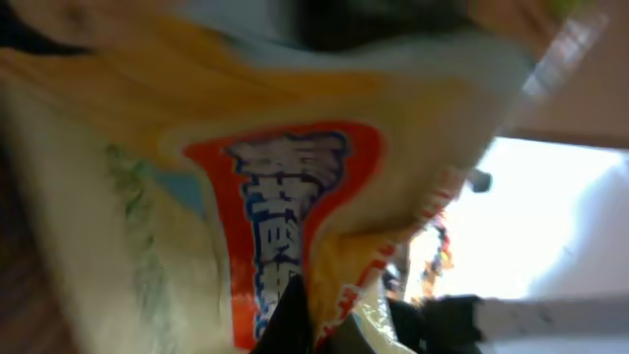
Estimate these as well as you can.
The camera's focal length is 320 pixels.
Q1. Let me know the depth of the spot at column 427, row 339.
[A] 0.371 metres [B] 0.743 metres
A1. A

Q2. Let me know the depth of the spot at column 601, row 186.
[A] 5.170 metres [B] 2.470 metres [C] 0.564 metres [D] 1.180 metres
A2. D

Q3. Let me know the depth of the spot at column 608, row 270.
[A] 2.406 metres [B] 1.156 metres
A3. B

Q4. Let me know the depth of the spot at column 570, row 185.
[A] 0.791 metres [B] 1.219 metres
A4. B

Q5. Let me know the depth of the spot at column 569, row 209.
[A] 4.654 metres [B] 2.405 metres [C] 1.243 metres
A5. C

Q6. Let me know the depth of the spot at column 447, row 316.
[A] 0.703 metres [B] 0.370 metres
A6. B

